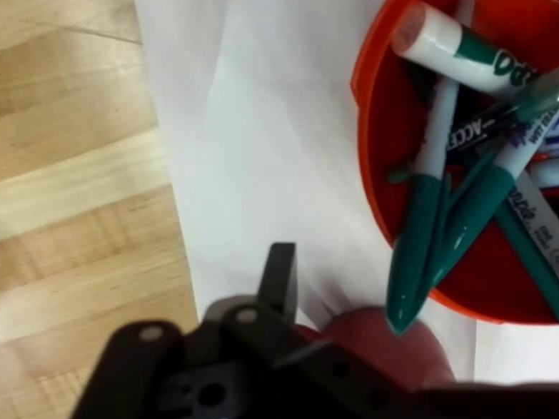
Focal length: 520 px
How much distance separates the camera from the spot at pixel column 68, row 96? Use centimetres. Number only.
=> 24.8
Which one is closer to the lens, the spot at pixel column 116, row 381 or the spot at pixel column 76, row 57, in this image?
=> spot at pixel column 116, row 381
What is the Euclidean distance between the spot at pixel column 59, row 190 and the spot at pixel column 76, row 57? Use centimetres. Number only.
=> 6.4
